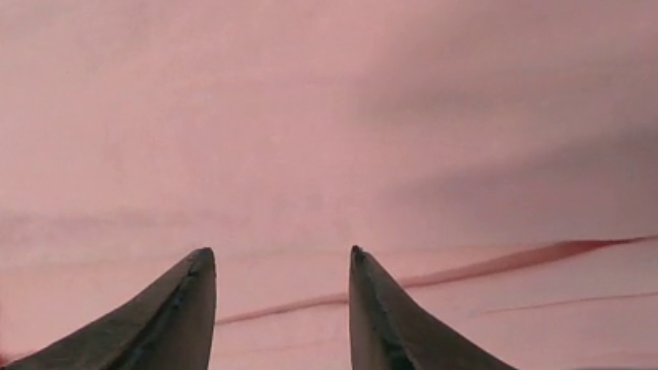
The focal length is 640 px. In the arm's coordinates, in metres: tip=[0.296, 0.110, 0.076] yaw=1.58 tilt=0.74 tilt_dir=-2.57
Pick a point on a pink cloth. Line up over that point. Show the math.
Pink cloth: pixel (485, 42)
Spot straight below the gripper: (375, 198)
Error right in the picture ~ 0.031 m
Error up in the picture ~ 0.050 m
Picture right, in the arm's axes = (cos(yaw), sin(yaw)) = (cos(1.58), sin(1.58)) = (-0.009, 1.000)
Picture up, in the arm's axes = (-sin(yaw), cos(yaw)) = (-1.000, -0.009)
Move = error right * picture right + error up * picture up = 0.031 * (-0.009, 1.000) + 0.050 * (-1.000, -0.009) = (-0.050, 0.031) m
New position = tip + move = (0.296, 0.110) + (-0.050, 0.031) = (0.246, 0.141) m
Length of the move = sqrt((-0.050)**2 + 0.031**2) = 0.059 m
Lined up already (within 0.02 m)? 0.059 >= 0.02, so no
